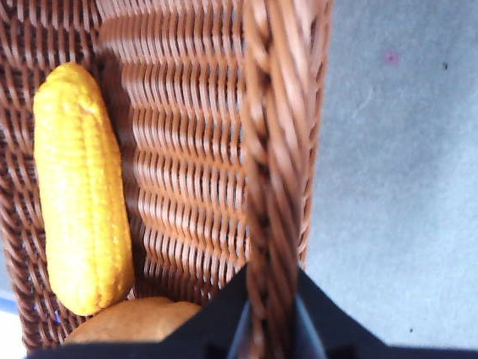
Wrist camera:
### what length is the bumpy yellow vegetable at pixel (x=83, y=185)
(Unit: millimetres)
135 millimetres.

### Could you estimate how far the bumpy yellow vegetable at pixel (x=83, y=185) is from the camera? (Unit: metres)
I'd say 0.201 metres.

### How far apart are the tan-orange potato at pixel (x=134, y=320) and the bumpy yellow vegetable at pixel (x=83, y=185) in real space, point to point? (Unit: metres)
Close to 0.075 metres.

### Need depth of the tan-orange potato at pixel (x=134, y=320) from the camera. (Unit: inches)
The camera is 7.5 inches from the tan-orange potato at pixel (x=134, y=320).

